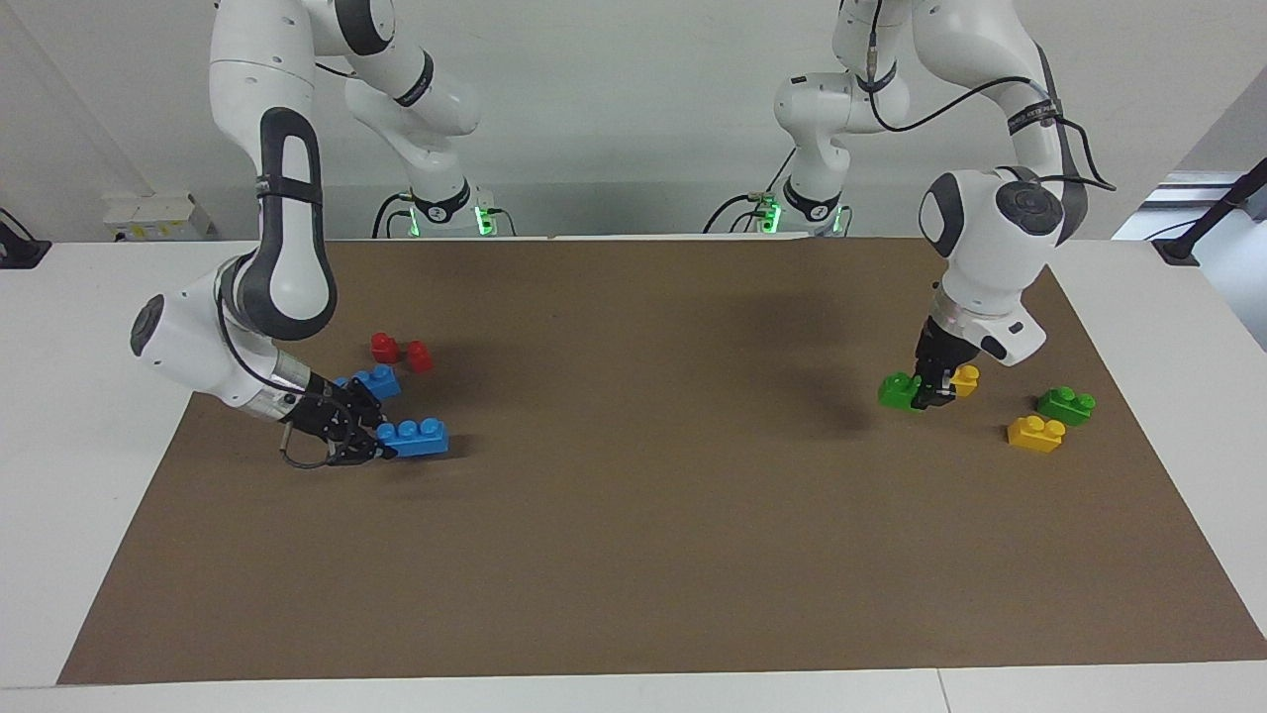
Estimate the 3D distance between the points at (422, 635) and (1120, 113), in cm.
224.4
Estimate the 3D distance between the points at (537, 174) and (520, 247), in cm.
72.8
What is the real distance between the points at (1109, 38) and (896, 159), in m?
0.570
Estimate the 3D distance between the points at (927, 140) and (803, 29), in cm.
56.3
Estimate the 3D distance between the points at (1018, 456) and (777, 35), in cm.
116.5
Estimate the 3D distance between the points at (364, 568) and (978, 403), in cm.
100.0
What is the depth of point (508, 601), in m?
0.834
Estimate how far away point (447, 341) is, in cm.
108.6
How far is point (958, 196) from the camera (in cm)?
70.1
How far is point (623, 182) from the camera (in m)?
1.914
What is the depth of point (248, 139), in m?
0.671
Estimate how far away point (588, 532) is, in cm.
89.1
